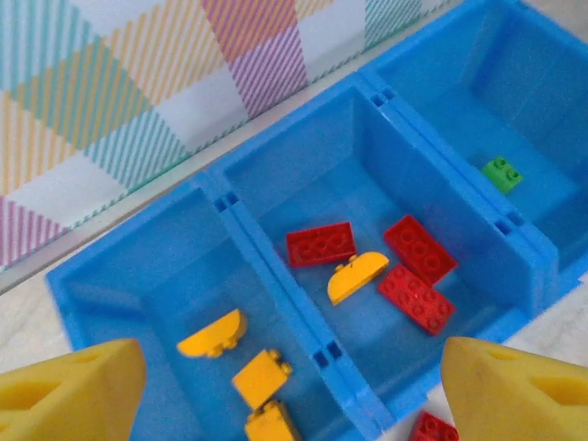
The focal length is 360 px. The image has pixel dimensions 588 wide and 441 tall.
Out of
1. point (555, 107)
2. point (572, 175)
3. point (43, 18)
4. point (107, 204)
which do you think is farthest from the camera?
point (107, 204)

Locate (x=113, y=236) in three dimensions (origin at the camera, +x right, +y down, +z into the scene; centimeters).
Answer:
(-14.0, 1.2, 28.7)

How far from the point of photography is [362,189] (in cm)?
38.5

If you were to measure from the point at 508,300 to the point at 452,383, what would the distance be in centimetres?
23.8

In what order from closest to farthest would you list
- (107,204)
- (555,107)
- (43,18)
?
1. (43,18)
2. (555,107)
3. (107,204)

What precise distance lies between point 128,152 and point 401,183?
29.2 cm

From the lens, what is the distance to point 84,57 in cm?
29.3

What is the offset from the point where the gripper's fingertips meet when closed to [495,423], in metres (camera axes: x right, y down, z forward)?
(0.040, 0.005, -0.022)

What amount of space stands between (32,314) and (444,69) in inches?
20.09

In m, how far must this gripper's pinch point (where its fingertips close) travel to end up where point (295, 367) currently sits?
0.262

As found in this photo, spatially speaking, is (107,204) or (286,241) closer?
(286,241)

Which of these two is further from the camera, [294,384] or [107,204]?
[107,204]

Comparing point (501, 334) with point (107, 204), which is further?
point (107, 204)

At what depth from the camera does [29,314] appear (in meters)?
0.395

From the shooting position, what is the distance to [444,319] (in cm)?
31.3

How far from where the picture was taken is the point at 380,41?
0.473 metres

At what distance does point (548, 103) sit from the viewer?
326mm

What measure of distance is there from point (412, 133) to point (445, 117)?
0.153m

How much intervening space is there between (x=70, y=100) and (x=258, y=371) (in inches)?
11.37

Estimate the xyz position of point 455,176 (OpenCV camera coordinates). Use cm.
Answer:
(12.1, -3.2, 26.1)

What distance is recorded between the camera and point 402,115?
28.4 cm

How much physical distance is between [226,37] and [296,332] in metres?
0.282

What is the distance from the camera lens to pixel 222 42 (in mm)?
352

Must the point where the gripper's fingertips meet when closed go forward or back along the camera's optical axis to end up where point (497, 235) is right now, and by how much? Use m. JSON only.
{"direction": "forward", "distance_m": 0.153}

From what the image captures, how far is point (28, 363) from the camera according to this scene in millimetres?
376

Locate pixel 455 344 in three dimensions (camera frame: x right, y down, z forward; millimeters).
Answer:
(40, 30, 86)

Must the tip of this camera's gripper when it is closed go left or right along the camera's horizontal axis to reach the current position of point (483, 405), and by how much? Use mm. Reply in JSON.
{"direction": "right", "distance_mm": 40}
